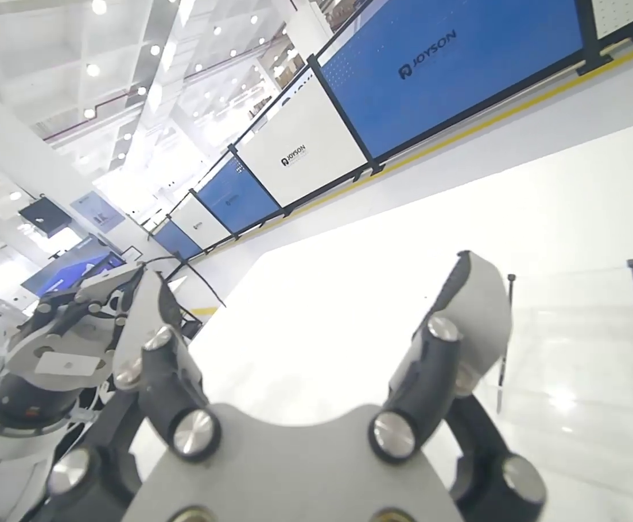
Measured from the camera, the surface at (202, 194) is 3.76 m away.
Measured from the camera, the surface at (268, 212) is 3.50 m away.
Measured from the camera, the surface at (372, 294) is 0.36 m away.
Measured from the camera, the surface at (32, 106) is 5.07 m away.
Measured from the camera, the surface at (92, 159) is 5.75 m away.
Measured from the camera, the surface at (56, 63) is 4.80 m away.
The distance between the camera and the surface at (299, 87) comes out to 2.28 m.
